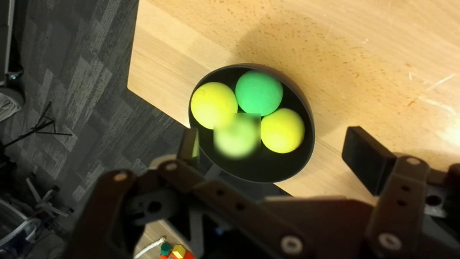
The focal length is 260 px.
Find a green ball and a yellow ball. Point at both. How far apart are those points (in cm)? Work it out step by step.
Green ball: pixel (259, 88), depth: about 30.9 cm
Yellow ball: pixel (281, 125), depth: about 32.6 cm
Offset in the image plane: about 5.2 cm
Depth offset = 32.6 - 30.9 = 1.7 cm
Straight-line distance = sqrt(offset in the image plane^2 + depth offset^2) = sqrt(5.2^2 + 1.7^2) = 5.5 cm
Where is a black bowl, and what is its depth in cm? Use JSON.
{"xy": [268, 166], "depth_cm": 37.7}
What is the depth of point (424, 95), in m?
0.29
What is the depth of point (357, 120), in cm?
33.5
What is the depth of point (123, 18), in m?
1.46
